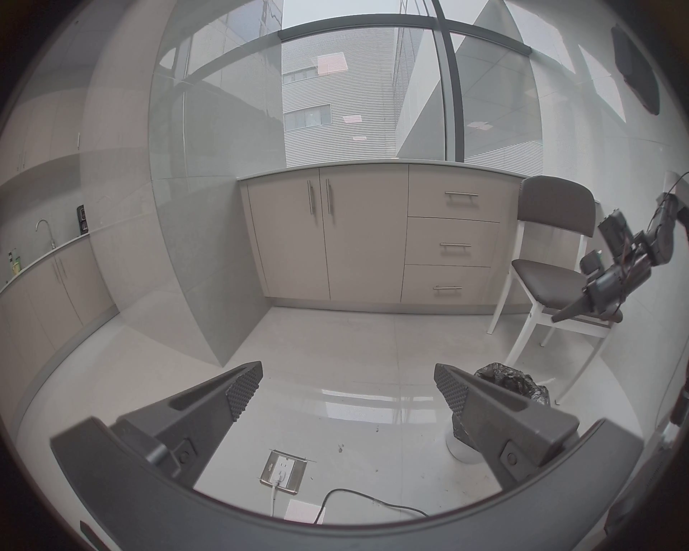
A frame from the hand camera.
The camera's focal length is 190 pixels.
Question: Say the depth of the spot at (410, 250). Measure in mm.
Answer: 818

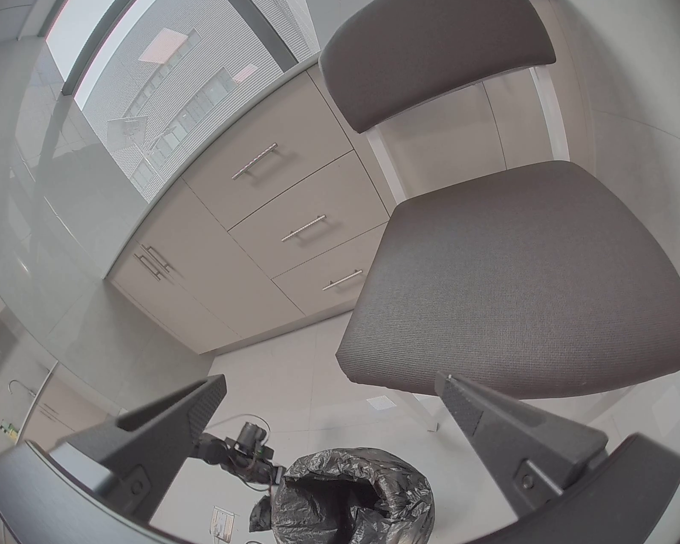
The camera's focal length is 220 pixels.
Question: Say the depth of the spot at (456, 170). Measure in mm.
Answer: 525

